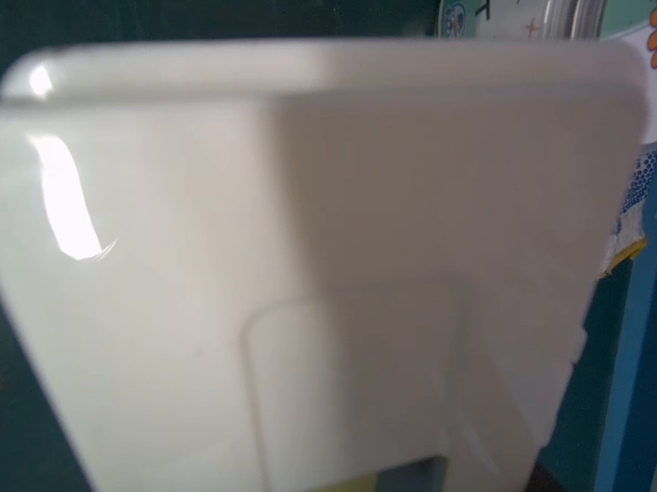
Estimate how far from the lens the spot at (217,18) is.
14.9 cm
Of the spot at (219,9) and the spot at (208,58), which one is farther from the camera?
the spot at (219,9)
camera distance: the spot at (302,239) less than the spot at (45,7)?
yes
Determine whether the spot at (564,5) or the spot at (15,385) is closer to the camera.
the spot at (564,5)
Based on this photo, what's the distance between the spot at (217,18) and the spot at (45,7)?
5.5 cm
